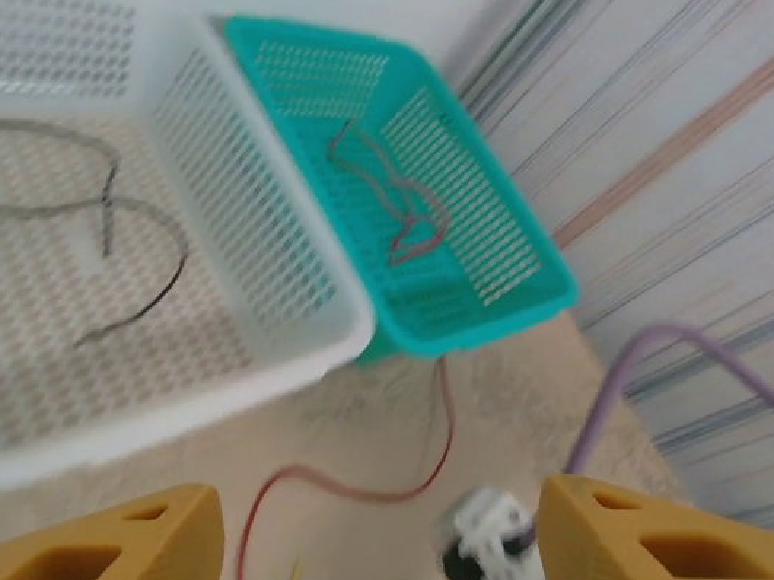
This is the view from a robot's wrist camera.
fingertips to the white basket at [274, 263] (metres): 0.356
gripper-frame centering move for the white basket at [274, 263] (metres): 0.077 to the left, 0.098 down
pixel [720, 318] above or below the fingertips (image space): above
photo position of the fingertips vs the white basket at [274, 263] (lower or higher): lower
